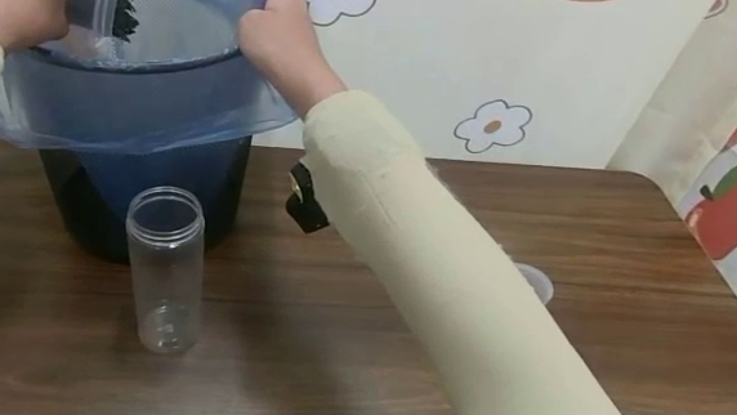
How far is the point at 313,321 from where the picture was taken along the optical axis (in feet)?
1.838

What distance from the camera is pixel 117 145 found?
42.4 centimetres

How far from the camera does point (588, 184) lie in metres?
0.838

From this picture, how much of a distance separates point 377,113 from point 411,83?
35.2 centimetres

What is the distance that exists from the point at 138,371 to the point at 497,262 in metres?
0.337

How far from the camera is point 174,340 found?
526mm

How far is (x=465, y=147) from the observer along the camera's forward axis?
78.3 cm

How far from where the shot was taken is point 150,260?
0.431 m

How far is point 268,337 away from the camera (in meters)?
0.539

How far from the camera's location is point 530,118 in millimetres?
755

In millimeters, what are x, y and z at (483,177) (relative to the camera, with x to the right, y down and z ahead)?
(142, -42, 802)

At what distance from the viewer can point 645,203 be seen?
829 millimetres

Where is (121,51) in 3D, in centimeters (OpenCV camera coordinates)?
(-23.4, -16.6, 53.7)

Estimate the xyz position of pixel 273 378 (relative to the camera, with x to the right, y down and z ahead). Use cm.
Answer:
(-8.1, 16.1, 50.7)

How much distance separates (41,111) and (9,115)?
0.092 ft
